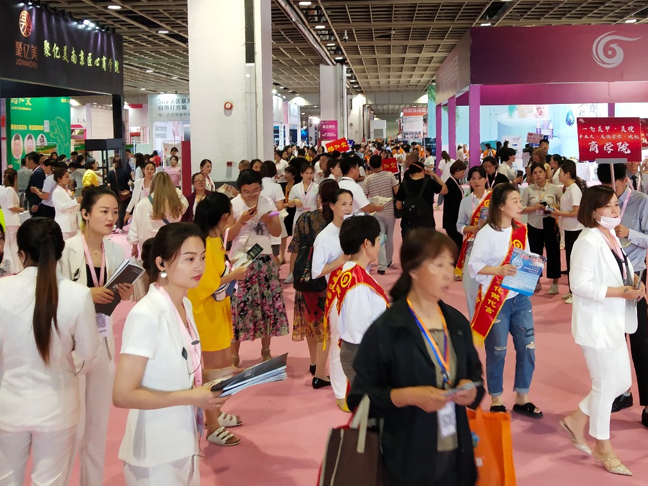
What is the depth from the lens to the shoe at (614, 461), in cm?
511.4
